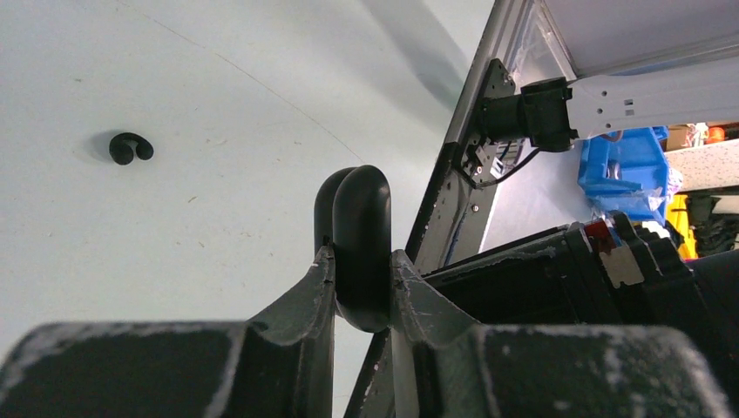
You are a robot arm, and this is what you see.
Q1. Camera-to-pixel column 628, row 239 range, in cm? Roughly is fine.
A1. 10

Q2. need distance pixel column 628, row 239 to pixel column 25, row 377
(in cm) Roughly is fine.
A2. 12

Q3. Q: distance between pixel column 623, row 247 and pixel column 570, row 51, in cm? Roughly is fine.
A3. 82

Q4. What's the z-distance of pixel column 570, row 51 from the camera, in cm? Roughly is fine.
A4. 76

